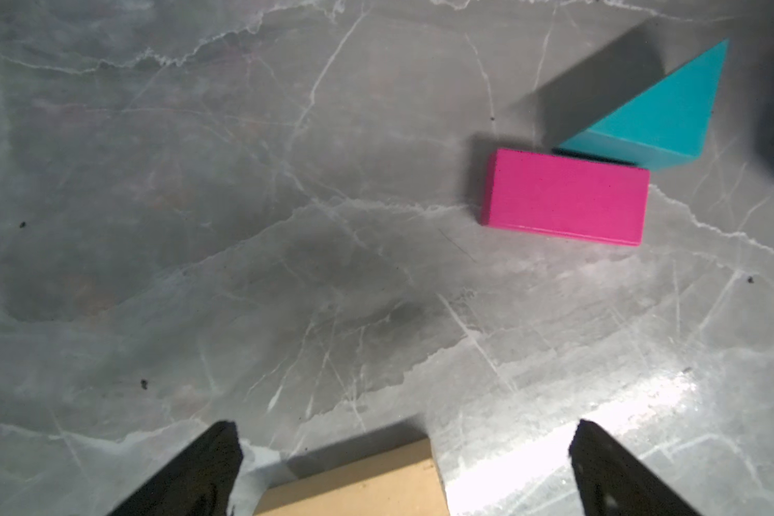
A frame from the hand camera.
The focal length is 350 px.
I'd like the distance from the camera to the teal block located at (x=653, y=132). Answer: approximately 12.1 cm
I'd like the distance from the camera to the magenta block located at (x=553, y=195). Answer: approximately 13.6 cm
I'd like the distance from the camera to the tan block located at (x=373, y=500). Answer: approximately 13.7 cm
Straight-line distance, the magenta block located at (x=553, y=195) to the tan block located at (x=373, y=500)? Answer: approximately 13.3 cm
